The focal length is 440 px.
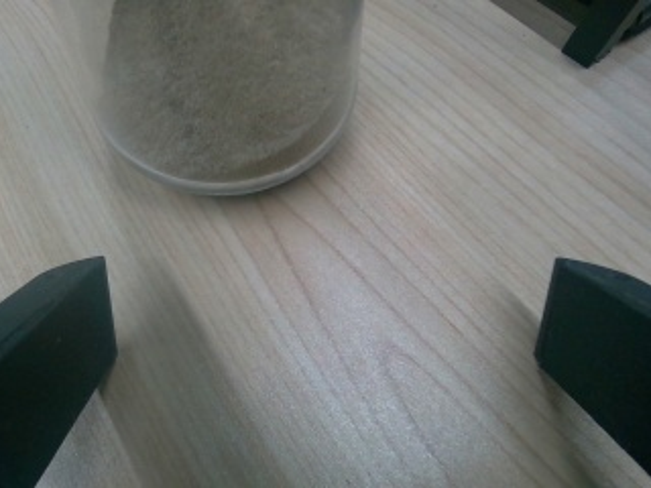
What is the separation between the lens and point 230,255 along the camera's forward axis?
0.361ft

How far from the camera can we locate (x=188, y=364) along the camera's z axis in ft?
0.317

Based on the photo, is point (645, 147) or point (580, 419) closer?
point (580, 419)

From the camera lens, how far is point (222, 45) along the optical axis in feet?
0.284

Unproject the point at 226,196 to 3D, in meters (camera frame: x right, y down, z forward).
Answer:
(-0.027, -0.013, 0.118)

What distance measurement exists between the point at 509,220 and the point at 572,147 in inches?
1.36

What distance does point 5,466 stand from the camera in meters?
0.052

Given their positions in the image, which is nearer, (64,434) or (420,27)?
(64,434)

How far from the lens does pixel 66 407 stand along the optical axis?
0.065 m

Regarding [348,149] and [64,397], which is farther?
[348,149]

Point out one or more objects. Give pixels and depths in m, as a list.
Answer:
- jar [230,92]: 0.094 m

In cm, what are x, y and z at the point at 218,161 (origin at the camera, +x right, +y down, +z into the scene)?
(-2.6, -2.0, 10.5)

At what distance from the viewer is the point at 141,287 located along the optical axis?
104 millimetres

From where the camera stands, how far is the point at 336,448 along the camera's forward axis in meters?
0.092

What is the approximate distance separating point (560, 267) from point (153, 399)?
0.280 ft

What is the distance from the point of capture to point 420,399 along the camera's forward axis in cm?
9.8

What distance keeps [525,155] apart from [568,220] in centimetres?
2.2

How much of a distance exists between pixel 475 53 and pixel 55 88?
0.447 ft
